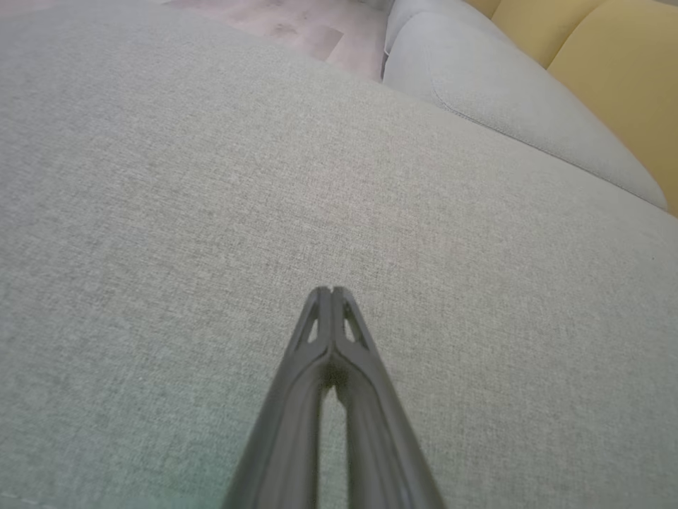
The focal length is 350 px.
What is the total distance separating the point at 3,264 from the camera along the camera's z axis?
0.412 ft

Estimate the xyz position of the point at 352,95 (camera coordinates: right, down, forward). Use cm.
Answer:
(1.2, -14.8, 32.6)

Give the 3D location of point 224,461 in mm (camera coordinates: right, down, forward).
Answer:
(-39, 72, 114)

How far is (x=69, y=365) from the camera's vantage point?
115 millimetres

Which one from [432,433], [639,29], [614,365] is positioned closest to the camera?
[432,433]

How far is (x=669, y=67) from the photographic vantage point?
856 millimetres

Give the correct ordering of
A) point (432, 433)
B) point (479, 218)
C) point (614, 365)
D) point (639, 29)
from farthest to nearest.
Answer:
point (639, 29)
point (479, 218)
point (614, 365)
point (432, 433)

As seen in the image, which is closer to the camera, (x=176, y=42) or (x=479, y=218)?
(x=479, y=218)

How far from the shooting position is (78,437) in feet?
0.343

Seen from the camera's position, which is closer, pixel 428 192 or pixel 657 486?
pixel 657 486

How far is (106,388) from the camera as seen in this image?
115mm

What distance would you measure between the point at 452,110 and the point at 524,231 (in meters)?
0.430

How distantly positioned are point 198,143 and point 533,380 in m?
0.223

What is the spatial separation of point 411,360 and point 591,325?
5.17 inches

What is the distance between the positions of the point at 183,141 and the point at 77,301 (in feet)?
0.361

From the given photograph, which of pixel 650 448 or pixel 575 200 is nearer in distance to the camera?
pixel 650 448

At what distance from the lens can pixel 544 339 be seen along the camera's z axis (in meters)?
0.189

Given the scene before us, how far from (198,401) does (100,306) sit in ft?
0.177

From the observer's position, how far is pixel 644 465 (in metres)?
0.163

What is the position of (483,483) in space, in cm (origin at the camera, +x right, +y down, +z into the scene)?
(5.9, 9.3, 13.5)

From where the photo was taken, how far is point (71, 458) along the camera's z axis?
0.101 m

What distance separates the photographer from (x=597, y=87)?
1092 mm

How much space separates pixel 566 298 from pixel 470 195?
0.311 ft
